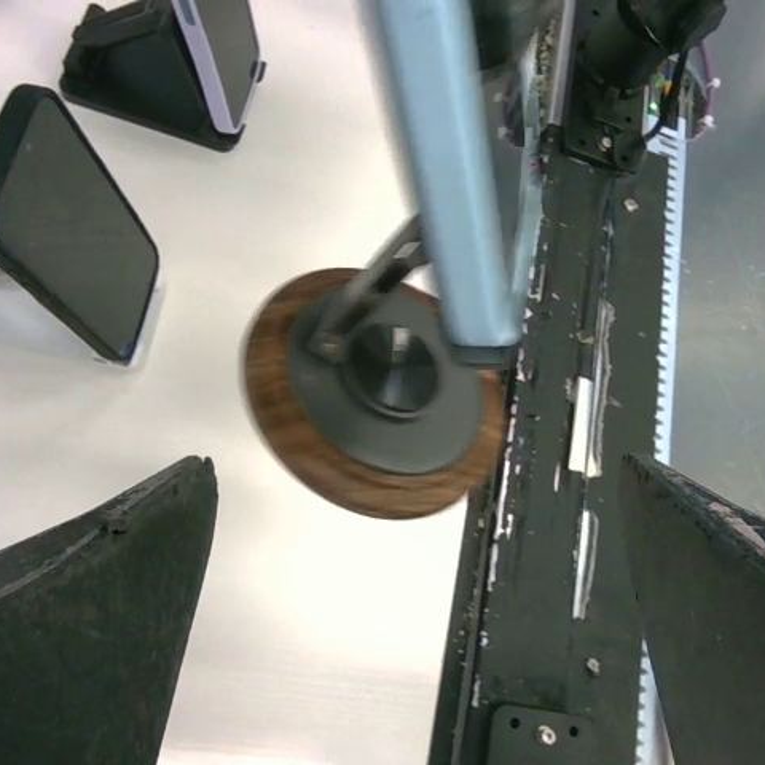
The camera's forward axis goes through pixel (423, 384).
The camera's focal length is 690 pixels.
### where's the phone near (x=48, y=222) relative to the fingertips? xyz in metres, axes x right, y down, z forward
(-0.160, -0.089, 0.147)

